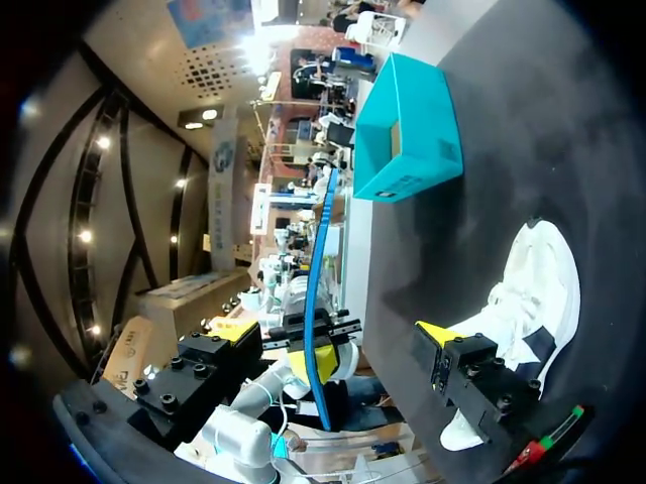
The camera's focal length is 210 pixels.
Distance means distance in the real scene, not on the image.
The Euclidean distance from the point at x=213, y=190 to the point at x=228, y=134 measures one hundred ninety centimetres.
As for the point at x=167, y=180 and the point at x=271, y=281, the farther away is the point at x=167, y=180.
The distance from the camera to the point at x=163, y=252 is four hundred ninety-nine centimetres.
From the lens, the point at x=302, y=161 is about six hundred five centimetres away.
In this image, the depth of the point at x=213, y=190 is roughly six hundred two centimetres.
The z-distance from the camera to the point at x=256, y=113 is five hundred four centimetres.
In this image, the depth of the point at x=228, y=134 is roughly five hundred thirty-nine centimetres.
